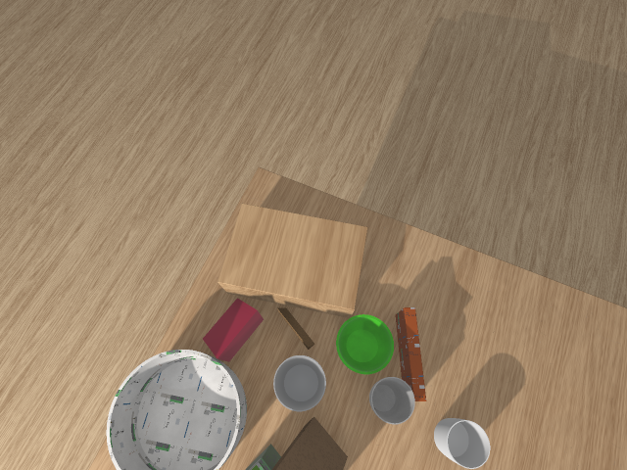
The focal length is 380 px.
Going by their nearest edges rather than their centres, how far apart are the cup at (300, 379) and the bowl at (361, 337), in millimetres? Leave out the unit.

39

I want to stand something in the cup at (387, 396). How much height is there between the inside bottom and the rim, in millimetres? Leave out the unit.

87

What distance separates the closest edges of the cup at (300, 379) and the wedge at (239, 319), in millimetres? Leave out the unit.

85

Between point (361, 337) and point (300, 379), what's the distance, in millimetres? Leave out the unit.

134

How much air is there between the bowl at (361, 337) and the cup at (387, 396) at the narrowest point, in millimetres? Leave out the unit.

14

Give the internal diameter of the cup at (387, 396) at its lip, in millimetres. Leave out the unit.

64

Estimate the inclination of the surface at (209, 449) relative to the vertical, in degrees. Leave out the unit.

90

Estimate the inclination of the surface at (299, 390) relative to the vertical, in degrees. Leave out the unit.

90

